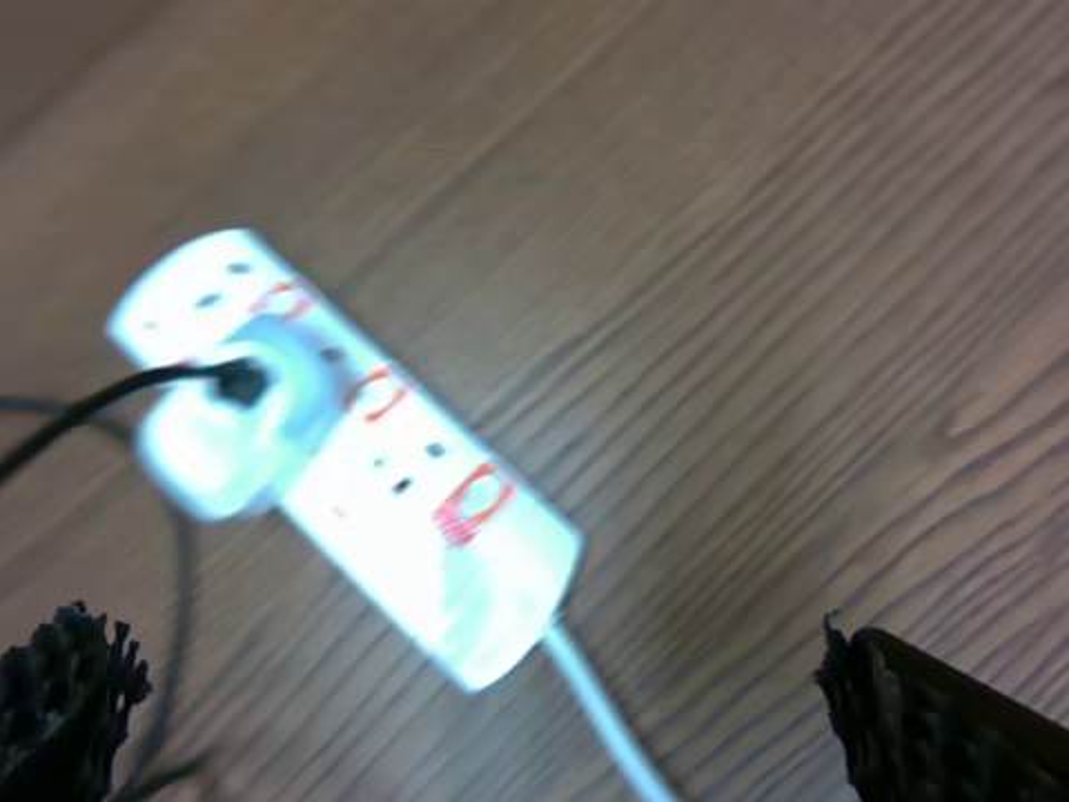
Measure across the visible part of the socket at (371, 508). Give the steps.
Actual size ≈ 20.9 cm
Edges: (131, 288), (527, 651)
Size in pixels = √((527 − 131)² + (651 − 288)²) = 537 px
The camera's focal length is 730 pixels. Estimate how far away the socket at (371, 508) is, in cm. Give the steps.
Depth = focal length × actual size / size in pixels = 730 × 20.9 / 537 = 28.4 cm
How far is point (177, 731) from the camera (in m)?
0.282
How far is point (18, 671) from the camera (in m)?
0.075
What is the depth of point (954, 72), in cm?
28.6
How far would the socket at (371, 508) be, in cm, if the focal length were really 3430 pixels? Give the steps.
Depth = focal length × actual size / size in pixels = 3430 × 20.9 / 537 = 133.5 cm
